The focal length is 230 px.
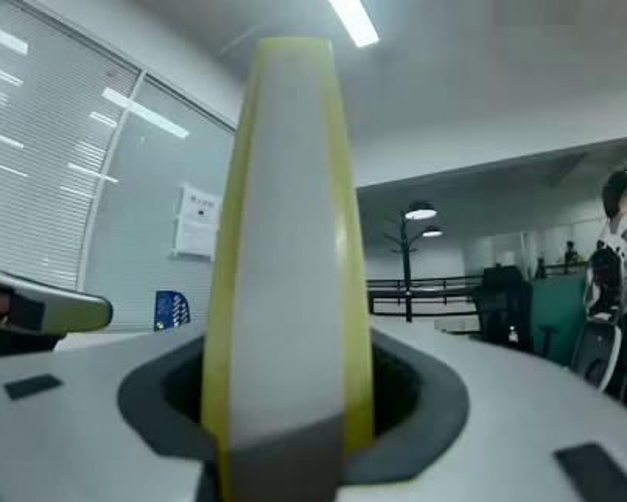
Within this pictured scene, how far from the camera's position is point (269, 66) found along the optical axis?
84 mm

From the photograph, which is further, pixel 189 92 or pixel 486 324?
pixel 486 324

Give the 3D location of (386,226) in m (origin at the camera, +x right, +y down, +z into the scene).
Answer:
(1.766, -0.562, 5.571)

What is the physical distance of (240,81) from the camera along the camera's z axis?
184.5 cm

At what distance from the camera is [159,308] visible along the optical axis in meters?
0.831

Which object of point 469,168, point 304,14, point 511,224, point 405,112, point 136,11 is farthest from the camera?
point 511,224

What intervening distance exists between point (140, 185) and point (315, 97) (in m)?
1.554

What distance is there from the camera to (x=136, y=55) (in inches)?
37.95

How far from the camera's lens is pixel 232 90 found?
176.8 centimetres

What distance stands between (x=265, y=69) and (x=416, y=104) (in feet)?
10.017

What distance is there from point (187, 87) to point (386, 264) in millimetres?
5815

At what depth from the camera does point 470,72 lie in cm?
197.4

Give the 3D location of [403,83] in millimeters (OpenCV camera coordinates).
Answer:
(1219, -2082, 2427)

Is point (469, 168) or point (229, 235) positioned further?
point (469, 168)

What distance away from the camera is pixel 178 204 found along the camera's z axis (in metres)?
1.421

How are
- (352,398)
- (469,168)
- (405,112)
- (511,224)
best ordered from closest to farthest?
1. (352,398)
2. (469,168)
3. (405,112)
4. (511,224)

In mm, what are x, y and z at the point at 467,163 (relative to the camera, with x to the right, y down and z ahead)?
(1568, -799, 2036)

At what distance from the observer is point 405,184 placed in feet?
8.224

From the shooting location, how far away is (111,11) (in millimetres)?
706

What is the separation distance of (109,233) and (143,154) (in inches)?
21.39

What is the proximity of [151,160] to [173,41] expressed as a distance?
41.81 inches

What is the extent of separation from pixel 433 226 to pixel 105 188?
6075 mm

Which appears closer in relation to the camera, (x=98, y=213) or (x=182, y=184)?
(x=98, y=213)
